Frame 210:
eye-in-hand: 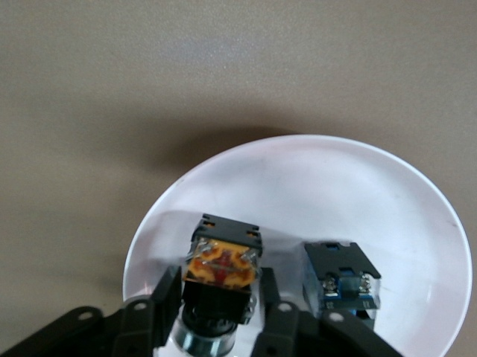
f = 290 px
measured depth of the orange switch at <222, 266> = 0.133 metres
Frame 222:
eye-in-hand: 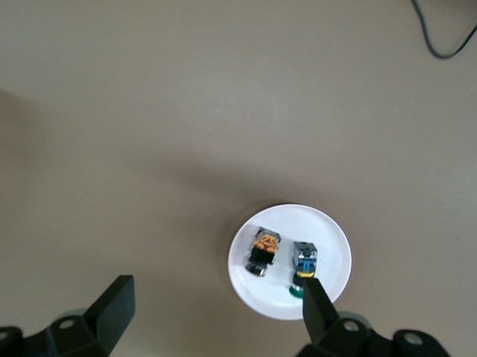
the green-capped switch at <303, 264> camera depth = 0.420 metres
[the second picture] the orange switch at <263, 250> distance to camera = 0.418 metres
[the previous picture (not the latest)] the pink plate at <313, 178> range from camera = 0.151 metres
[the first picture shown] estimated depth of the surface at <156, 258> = 0.161 metres
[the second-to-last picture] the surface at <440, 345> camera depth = 0.165 metres
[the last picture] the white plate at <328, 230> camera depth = 0.440 metres
